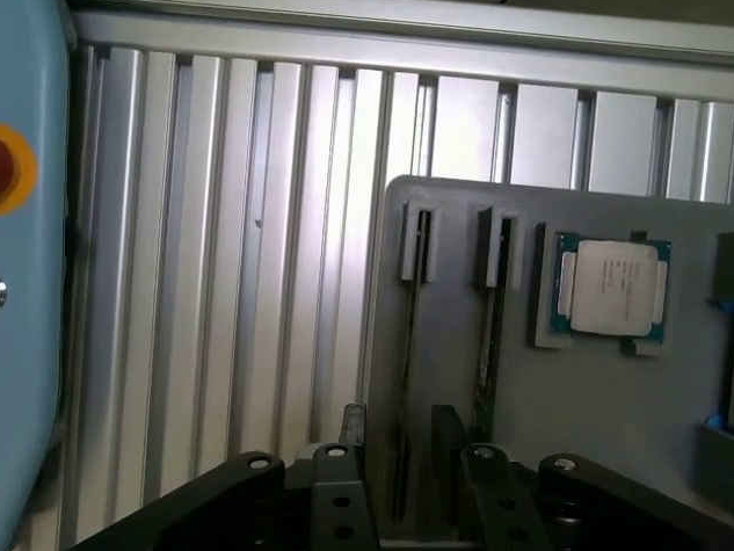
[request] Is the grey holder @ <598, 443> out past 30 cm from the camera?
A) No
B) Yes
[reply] A) No
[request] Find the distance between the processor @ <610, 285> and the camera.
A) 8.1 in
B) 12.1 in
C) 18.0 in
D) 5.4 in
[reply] A) 8.1 in
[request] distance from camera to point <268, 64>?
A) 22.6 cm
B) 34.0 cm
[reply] A) 22.6 cm
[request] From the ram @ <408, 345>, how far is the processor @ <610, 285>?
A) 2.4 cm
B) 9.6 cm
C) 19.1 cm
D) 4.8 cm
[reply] B) 9.6 cm
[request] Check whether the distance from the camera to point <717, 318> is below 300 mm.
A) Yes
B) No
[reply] A) Yes
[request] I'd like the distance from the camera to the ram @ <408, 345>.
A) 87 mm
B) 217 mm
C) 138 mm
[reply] B) 217 mm
